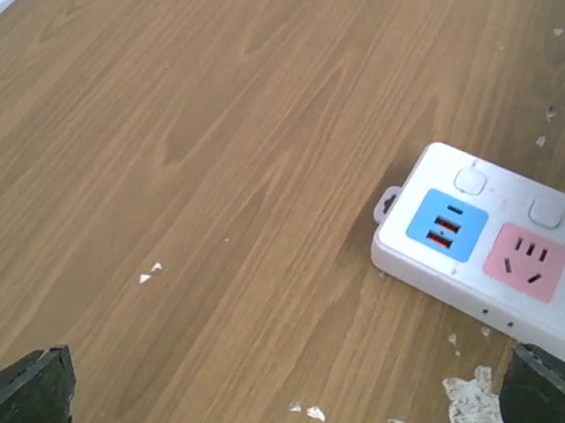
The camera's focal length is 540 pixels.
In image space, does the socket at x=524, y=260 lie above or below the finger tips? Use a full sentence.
The socket at x=524, y=260 appears above the finger tips in the image.
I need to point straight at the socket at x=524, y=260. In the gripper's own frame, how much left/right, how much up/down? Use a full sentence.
It's 4.8 inches to the right and 2.9 inches down in the gripper's frame.
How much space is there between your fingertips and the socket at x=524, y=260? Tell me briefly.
It's 8.3 inches.
